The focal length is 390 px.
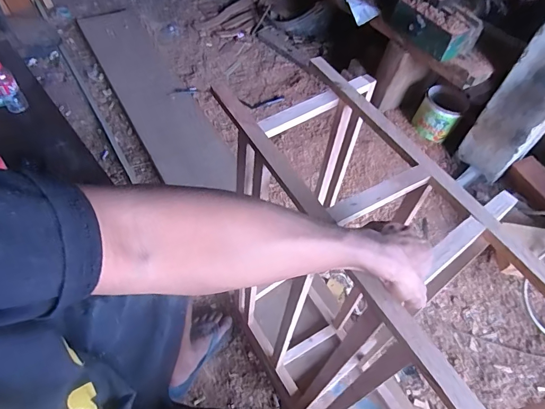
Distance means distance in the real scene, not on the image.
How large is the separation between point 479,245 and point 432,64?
1056mm

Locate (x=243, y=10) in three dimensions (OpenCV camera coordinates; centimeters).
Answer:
(-16.3, -107.6, 215.6)

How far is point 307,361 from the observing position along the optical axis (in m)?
1.037

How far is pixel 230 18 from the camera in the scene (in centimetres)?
214.1

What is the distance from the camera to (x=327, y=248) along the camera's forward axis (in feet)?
1.022

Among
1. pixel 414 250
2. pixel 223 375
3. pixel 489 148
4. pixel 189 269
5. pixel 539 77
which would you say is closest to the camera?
pixel 189 269

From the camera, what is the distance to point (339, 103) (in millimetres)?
678

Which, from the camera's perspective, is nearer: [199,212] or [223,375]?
[199,212]

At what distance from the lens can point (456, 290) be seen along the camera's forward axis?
1274 mm

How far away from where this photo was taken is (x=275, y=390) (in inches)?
39.72

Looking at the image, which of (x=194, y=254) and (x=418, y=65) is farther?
(x=418, y=65)

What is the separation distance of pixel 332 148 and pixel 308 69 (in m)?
1.259

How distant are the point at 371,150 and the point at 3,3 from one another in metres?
1.845

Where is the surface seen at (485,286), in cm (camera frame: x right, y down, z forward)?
(70.2, 27.1, 128.1)

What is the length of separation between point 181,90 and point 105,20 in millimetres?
686

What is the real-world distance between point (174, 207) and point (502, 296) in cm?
132.1

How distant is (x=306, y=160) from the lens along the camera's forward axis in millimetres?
1526

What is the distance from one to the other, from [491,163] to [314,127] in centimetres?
69.1

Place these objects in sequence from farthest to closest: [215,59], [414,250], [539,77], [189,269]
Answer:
[215,59]
[539,77]
[414,250]
[189,269]

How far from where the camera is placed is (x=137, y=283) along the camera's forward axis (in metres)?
0.245

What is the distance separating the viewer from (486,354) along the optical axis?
1142 mm

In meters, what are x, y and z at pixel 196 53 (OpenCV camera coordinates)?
(-0.381, -0.760, 1.963)

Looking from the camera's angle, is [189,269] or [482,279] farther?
[482,279]
